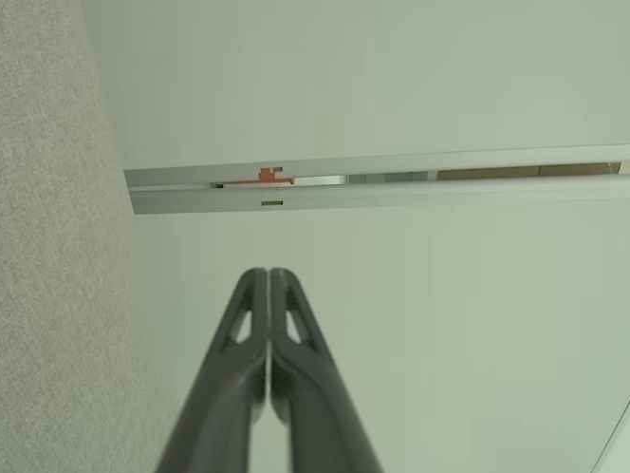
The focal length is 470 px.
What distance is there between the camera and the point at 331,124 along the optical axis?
2.323ft

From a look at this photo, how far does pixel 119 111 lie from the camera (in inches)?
26.47

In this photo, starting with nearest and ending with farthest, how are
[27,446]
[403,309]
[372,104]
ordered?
[27,446] → [372,104] → [403,309]

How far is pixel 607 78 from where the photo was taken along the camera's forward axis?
0.705 m

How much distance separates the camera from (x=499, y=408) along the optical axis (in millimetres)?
1016

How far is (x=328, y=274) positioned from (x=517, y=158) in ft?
1.141

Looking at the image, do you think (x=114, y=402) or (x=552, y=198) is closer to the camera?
(x=114, y=402)

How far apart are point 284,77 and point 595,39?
42.4cm

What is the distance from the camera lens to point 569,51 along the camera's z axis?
684mm

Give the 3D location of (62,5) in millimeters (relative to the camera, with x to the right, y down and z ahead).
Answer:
(-168, -156, 293)

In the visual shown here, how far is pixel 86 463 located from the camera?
0.280 metres

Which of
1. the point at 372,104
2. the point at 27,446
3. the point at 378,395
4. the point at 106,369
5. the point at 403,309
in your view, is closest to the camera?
the point at 27,446

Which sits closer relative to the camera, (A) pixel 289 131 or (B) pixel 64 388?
(B) pixel 64 388

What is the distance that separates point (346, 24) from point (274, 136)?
181mm

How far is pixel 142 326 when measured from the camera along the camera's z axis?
0.409 m

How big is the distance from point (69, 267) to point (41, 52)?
13.1 cm

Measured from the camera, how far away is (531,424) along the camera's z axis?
1.044m

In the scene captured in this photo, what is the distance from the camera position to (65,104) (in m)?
0.288

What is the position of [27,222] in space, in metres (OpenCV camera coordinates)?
(-0.155, -0.008, 0.232)

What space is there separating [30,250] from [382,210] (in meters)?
0.606

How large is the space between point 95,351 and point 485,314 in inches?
29.57

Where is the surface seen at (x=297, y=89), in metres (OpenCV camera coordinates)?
(-0.026, -0.212, 0.679)

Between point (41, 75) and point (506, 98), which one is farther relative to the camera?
point (506, 98)
